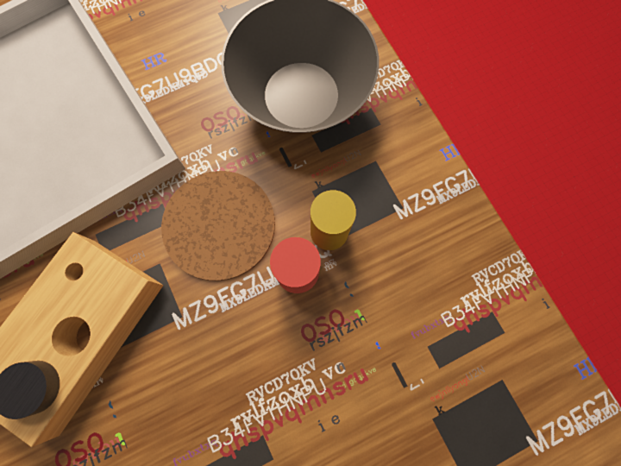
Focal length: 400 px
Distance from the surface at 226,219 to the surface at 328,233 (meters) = 0.103
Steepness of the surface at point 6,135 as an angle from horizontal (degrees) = 0
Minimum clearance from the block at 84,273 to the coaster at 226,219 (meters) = 0.019
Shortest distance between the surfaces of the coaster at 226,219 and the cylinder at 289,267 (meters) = 0.013
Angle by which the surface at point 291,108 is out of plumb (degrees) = 90
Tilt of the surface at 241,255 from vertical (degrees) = 90
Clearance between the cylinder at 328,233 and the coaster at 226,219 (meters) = 0.030
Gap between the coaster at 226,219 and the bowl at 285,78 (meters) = 0.049
